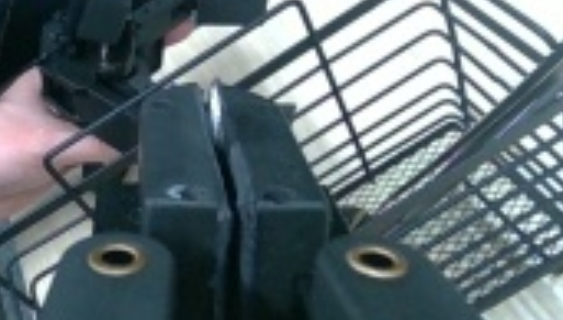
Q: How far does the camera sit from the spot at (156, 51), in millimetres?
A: Around 405 millimetres
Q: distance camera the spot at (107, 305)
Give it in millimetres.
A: Around 65 millimetres
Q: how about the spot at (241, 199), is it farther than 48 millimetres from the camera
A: Yes
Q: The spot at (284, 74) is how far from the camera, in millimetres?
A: Around 449 millimetres
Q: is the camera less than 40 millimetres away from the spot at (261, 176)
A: No
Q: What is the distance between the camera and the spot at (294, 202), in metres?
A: Around 0.080 metres
